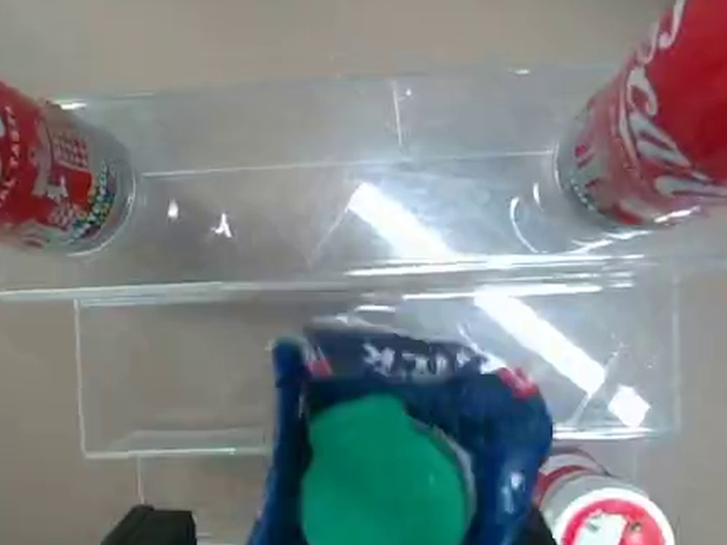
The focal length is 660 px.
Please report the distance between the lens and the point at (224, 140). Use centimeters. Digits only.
25.7

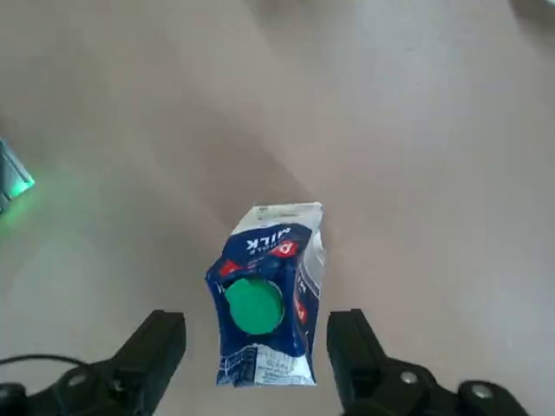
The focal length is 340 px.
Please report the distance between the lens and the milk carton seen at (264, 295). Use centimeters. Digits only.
19.7

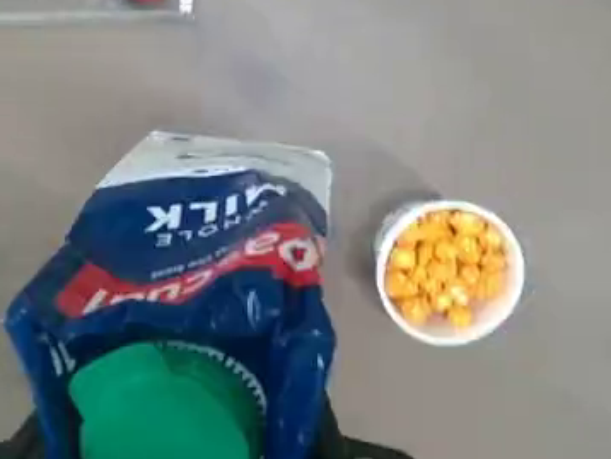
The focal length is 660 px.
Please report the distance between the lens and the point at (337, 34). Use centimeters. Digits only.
55.9

